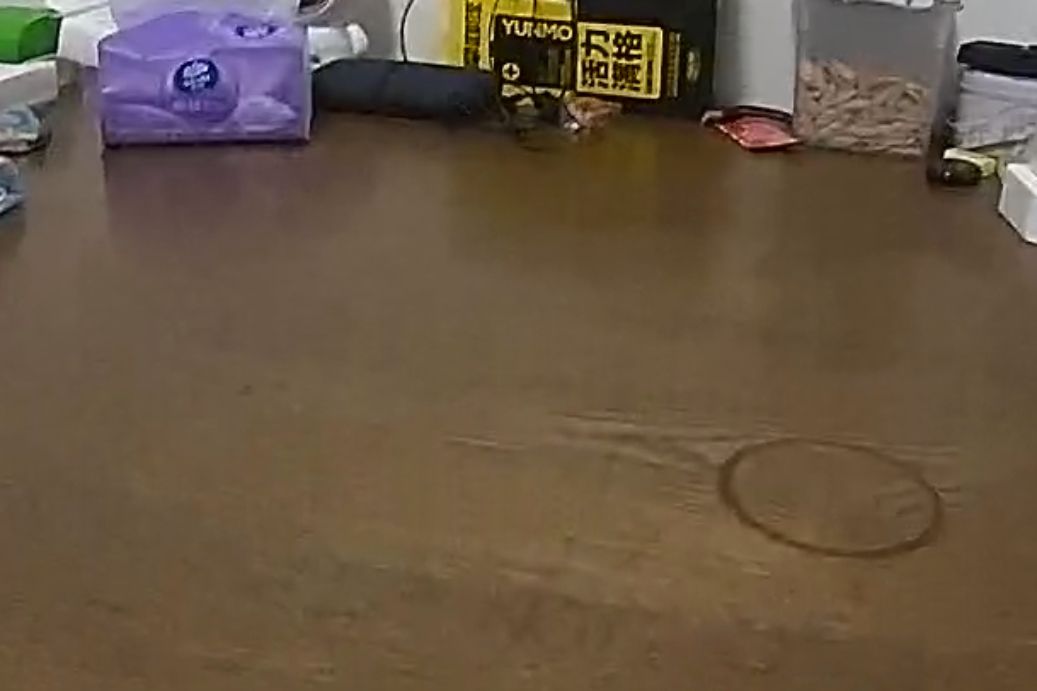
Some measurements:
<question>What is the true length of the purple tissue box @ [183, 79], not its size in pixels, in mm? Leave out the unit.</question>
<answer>131</answer>
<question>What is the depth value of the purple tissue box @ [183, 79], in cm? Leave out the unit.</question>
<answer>77.2</answer>
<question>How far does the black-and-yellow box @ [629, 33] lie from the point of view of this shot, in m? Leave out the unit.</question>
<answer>0.852</answer>
